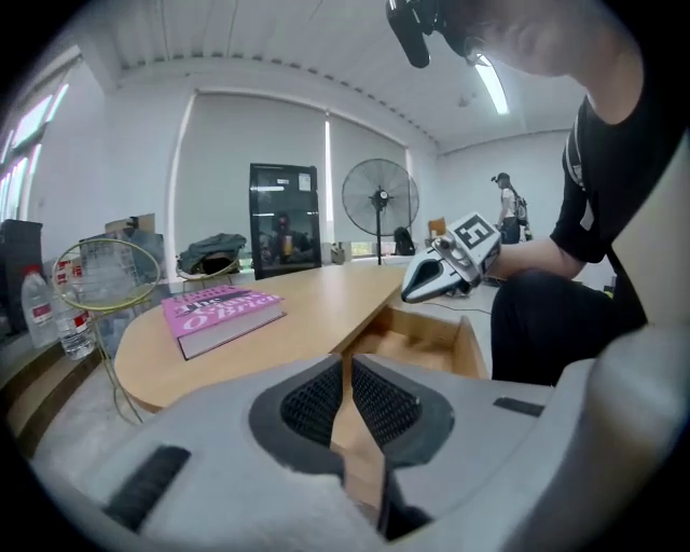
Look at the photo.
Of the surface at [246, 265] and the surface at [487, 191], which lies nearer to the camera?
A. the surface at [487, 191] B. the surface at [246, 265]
B
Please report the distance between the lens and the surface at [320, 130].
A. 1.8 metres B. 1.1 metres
A
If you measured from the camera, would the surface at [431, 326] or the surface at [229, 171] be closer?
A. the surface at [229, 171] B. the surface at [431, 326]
B
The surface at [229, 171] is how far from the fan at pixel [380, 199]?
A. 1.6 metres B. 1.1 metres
A
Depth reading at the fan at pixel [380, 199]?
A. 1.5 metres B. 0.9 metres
A
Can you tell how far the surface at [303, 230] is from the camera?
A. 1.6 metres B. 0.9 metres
B
